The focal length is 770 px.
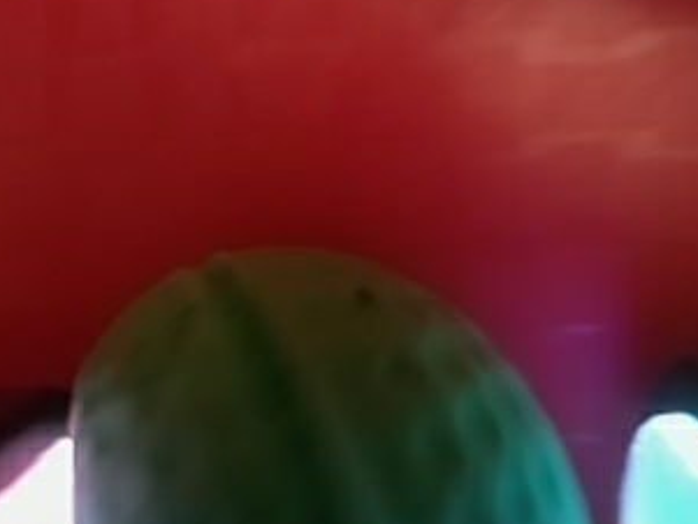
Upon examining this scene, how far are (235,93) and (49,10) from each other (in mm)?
21

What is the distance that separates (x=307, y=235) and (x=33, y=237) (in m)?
0.030

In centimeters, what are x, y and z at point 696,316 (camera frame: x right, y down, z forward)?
(3.7, 0.6, 8.2)

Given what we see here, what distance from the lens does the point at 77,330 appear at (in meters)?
0.084

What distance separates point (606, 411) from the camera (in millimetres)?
84

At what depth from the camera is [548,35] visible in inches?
2.97

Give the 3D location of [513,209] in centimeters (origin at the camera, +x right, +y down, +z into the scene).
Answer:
(1.7, -0.5, 8.0)

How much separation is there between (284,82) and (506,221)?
2.7 cm

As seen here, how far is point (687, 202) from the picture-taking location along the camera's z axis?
0.079 m

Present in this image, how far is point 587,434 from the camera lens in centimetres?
8.3

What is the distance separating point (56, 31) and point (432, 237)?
0.045 metres

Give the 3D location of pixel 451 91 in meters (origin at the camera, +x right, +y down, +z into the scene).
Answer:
(0.010, -0.017, 0.077)

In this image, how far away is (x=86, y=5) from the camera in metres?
0.076

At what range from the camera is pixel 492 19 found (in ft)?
0.247

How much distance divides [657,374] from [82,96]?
0.222 ft

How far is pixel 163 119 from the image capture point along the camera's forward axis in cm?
7.8

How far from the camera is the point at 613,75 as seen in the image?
7.6 centimetres

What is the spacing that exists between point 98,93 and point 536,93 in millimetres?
45
